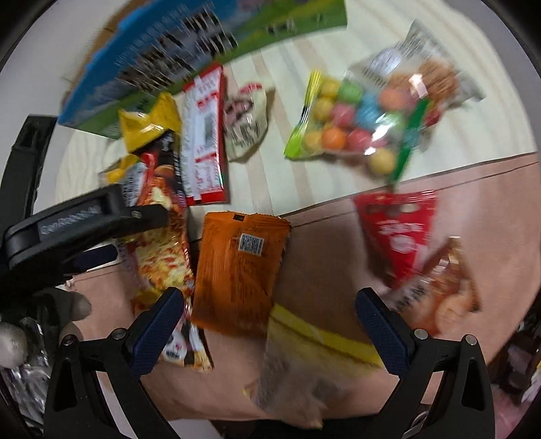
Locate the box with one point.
(189, 57)
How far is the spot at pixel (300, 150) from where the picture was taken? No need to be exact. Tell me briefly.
5 inches from the camera.
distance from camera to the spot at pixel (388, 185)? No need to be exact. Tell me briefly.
Close to 5 inches.
